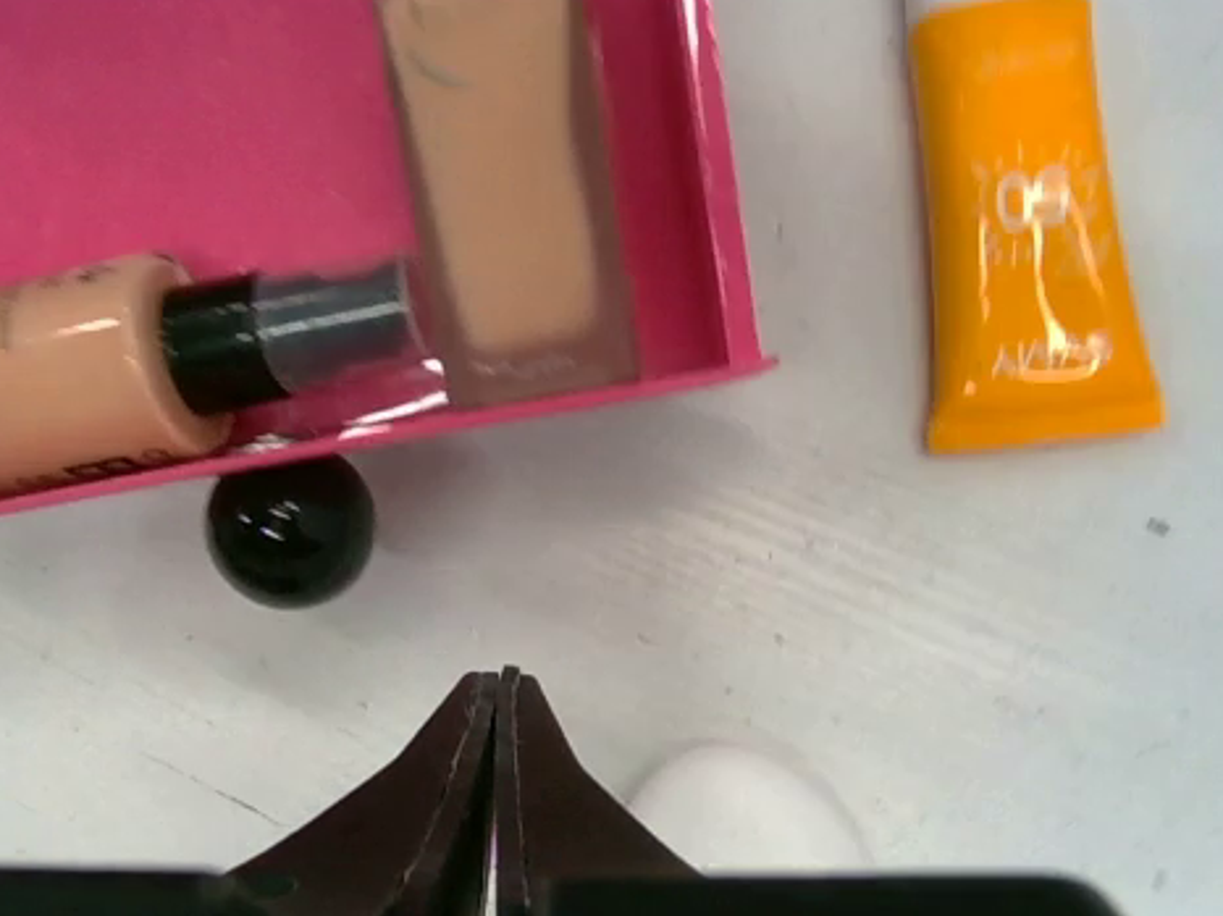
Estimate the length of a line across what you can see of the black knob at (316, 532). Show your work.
Actual size: about 2.9 cm
Opposite edges: (211, 550), (374, 523)
Size in the image = sqrt((374 - 211)^2 + (550 - 523)^2) = 165 px
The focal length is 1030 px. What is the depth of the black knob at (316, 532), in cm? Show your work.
Depth = focal length * actual size / size in the image = 1030 * 2.9 / 165 = 18.1 cm
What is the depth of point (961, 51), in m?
0.21
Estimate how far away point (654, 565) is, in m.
0.23
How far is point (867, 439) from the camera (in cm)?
22.3
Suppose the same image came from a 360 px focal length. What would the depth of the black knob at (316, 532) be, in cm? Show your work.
Depth = focal length * actual size / size in the image = 360 * 2.9 / 165 = 6.3 cm
